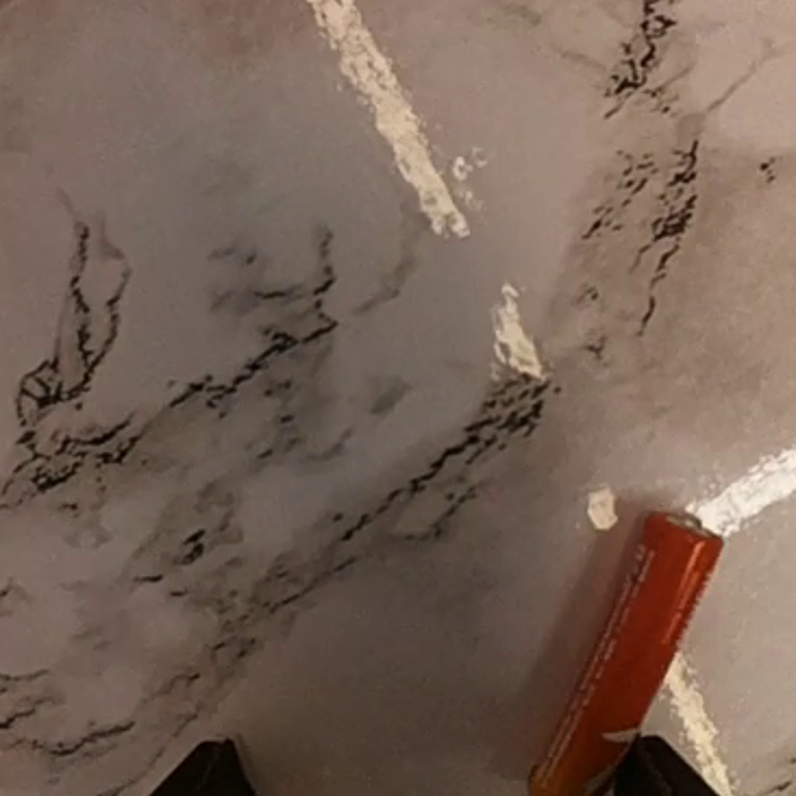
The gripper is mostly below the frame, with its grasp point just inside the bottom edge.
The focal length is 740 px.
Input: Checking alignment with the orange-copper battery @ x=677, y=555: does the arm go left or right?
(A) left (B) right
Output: B
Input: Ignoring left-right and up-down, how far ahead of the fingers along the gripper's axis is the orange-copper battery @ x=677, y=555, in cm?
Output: 0.7 cm
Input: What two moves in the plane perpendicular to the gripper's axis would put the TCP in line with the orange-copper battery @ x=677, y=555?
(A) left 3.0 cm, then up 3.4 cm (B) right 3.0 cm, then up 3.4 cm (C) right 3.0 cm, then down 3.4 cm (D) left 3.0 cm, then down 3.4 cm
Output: B
